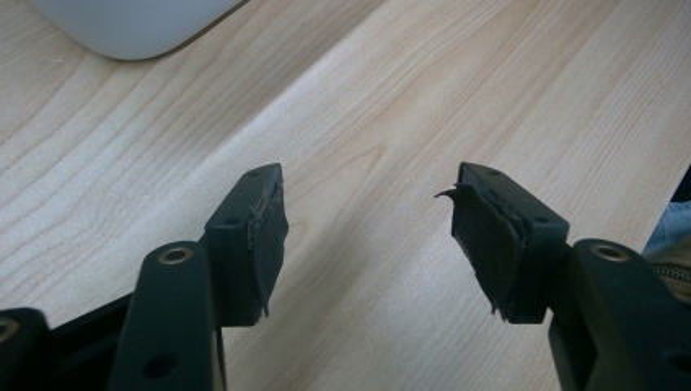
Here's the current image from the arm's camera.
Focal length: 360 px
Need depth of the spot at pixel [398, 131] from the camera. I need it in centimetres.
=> approx. 16.3 cm
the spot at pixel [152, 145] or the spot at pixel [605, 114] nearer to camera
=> the spot at pixel [152, 145]
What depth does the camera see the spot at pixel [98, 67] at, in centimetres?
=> approx. 14.8 cm
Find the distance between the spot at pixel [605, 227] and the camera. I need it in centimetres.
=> approx. 16.8 cm
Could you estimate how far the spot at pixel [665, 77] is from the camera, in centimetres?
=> approx. 19.9 cm
